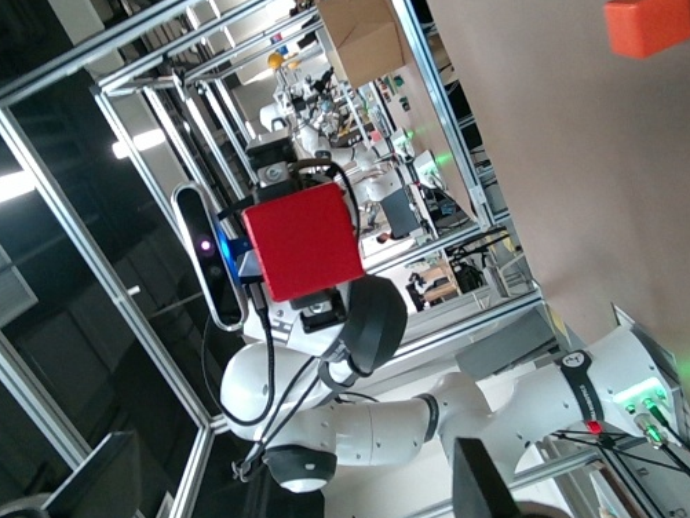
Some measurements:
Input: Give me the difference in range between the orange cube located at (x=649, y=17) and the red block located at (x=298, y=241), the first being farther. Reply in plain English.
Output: How much farther the orange cube located at (x=649, y=17) is than the red block located at (x=298, y=241) from the camera: 17.4 cm.
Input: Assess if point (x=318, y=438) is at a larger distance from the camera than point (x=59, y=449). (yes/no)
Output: no
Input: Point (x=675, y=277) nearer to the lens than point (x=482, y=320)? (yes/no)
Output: yes
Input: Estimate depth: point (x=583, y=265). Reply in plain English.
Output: The distance from the camera to point (x=583, y=265) comes out to 108.3 cm.
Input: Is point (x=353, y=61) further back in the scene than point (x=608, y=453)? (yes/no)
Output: yes
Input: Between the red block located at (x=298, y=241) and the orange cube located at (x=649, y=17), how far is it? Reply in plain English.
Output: The actual distance between the orange cube located at (x=649, y=17) and the red block located at (x=298, y=241) is close to 39.5 cm.
